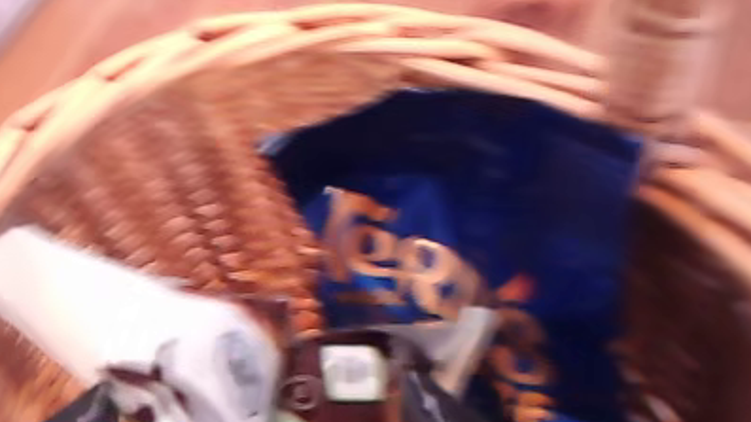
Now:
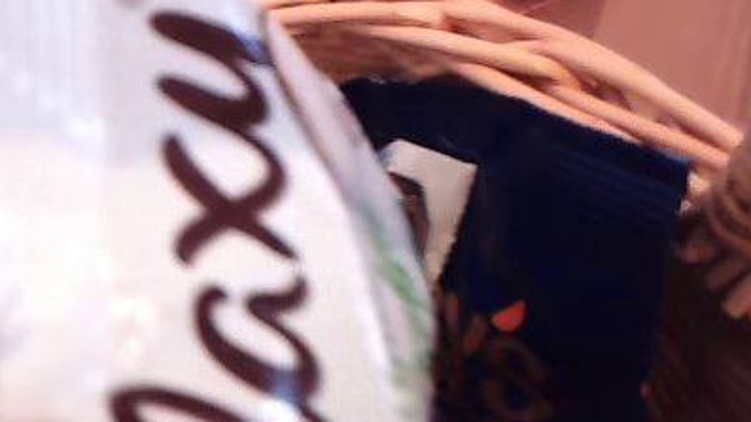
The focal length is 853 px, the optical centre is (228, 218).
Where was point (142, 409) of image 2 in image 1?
moved
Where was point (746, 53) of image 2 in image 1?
[714, 59]
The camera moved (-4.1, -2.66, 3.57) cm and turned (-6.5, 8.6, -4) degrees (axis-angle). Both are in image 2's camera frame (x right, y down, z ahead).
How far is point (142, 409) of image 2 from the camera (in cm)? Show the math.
Match in image 1: it moved, so can't triangulate
Depth by eye ≈ 6.7 cm
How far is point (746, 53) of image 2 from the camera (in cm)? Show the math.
Match in image 1: (714, 59)
Lens distortion: small
Corrected for the turn = (714, 59) rotated by (6.5, -8.6, 4) degrees = (579, 0)
Parallax in x = 579 - 746 = -167 px
Pixels from centre = 579 - 228 = 351 px
Depth = (focal length · move right - pixels from centre · move ahead) / parallax = (853 · (-4.1) - 351 · 3.57) / (-167) = (-3497.3 - 1253.07) / (-167) = -4750.37 / (-167) = 28.4 cm
